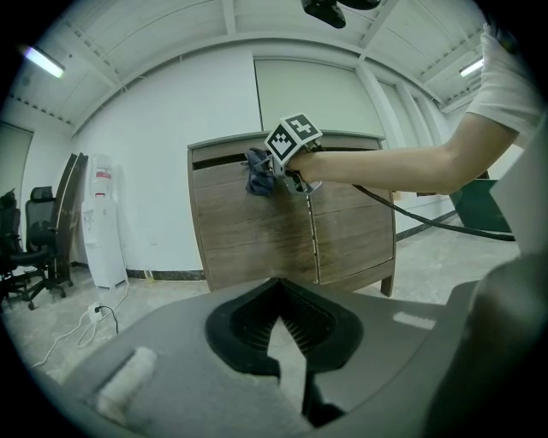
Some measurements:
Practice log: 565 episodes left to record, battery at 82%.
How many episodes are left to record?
There are 565 episodes left to record.
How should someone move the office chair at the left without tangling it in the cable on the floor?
Roll it slowly and keep its wheels clear of the cable.
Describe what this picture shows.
A person reaches an arm across the front of a wooden cabinet, near a cube with black-and-white markers, in a room with white walls.
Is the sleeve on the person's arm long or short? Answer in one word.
Short
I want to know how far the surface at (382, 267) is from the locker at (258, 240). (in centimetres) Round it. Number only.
52
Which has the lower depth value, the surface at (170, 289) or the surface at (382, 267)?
surface at (382, 267)
